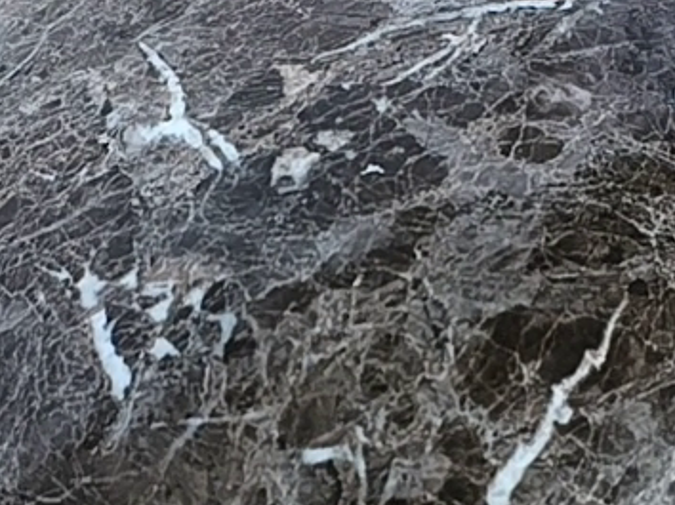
The distance from the camera to pixel x=243, y=347 is 16.0 centimeters.
Of pixel x=542, y=496 and pixel x=20, y=305, the lower depth value goes to pixel x=542, y=496.
Pixel x=107, y=389 and pixel x=626, y=14 differ in depth, and the closer of them is pixel x=107, y=389.
Pixel x=107, y=389 and pixel x=626, y=14 sit about 21.6 centimeters from each other.
